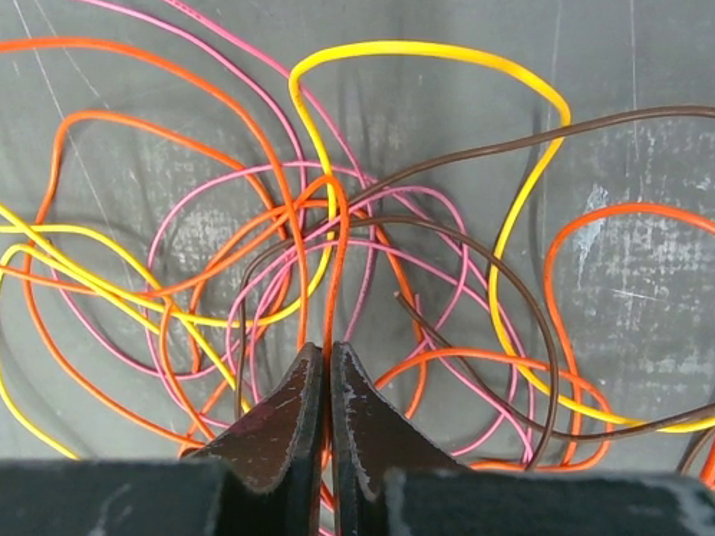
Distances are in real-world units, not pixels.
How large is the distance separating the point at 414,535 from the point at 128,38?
160 mm

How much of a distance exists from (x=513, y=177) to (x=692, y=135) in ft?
0.134

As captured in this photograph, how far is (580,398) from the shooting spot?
0.499 ft

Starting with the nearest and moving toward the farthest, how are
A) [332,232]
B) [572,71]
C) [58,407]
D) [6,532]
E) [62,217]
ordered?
[6,532] → [572,71] → [332,232] → [62,217] → [58,407]

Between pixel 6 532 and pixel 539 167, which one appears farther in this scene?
pixel 539 167

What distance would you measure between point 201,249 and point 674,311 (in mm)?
130

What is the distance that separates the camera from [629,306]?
0.475 ft

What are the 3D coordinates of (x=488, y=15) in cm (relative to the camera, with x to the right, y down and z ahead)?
(3.1, -5.9, 13.4)

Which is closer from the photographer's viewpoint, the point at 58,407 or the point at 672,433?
the point at 672,433

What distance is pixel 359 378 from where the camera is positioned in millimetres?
115

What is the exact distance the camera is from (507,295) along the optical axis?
0.495ft

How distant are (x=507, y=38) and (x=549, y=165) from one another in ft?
0.105

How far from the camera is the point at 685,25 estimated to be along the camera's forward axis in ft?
0.413

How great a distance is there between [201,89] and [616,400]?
141mm

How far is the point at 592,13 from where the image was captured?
129 millimetres

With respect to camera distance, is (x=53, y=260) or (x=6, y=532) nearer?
(x=6, y=532)

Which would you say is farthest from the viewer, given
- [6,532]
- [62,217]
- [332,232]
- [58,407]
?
[58,407]

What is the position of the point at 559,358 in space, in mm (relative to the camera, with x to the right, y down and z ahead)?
(54, 24, 152)

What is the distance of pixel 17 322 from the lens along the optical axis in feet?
0.625

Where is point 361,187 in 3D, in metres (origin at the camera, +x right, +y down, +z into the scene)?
(0.001, -0.021, 0.151)

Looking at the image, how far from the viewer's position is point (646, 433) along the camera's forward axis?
147 millimetres

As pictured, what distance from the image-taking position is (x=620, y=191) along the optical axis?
5.43 inches

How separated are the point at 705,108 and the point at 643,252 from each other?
1.38 inches
